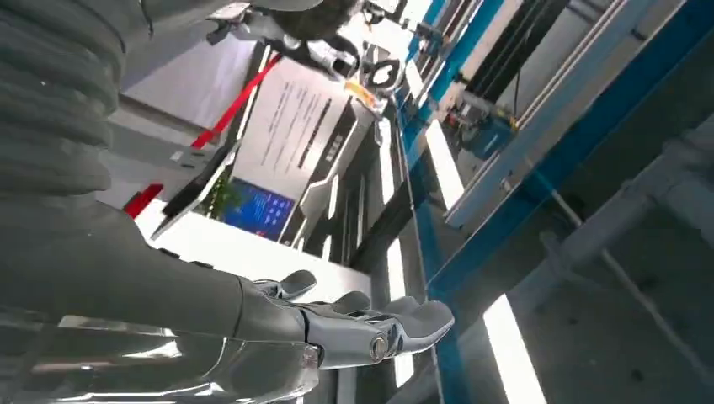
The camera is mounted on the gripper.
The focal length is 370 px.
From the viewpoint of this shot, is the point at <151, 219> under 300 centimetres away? no
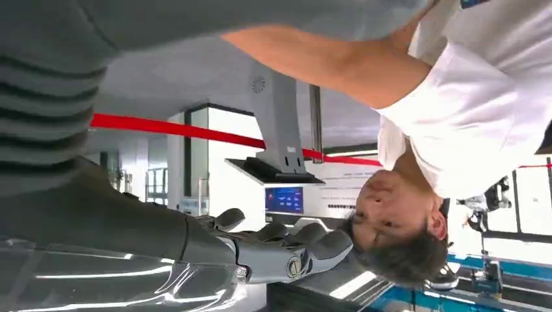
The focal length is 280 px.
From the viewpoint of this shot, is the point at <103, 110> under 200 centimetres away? no
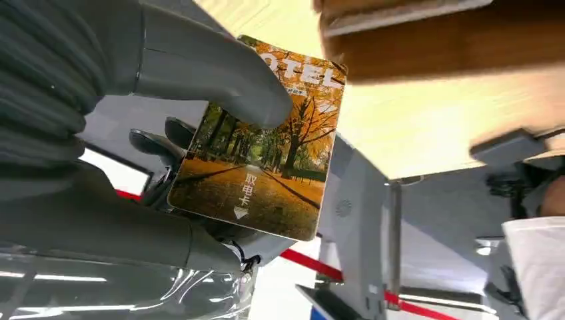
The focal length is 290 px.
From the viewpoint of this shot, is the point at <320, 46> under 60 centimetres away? yes
